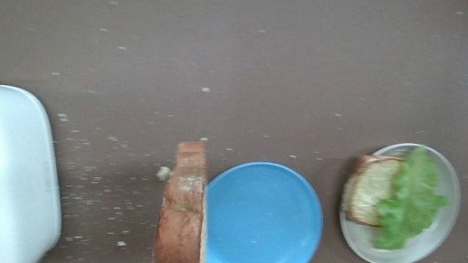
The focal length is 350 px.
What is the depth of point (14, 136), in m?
0.351
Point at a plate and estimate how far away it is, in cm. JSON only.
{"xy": [263, 208], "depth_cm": 52.7}
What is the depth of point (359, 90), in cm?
51.9
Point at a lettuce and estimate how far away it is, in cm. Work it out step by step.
Position in the image: (408, 214)
Endpoints: (386, 248), (435, 166)
Size in the image = √((435 - 386)² + (248 - 166)²) = 96 px
True size ≈ 14.2 cm
Depth = focal length · true size / size in the image = 350 · 14.2 / 96 = 51.8 cm
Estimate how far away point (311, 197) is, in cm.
51.5
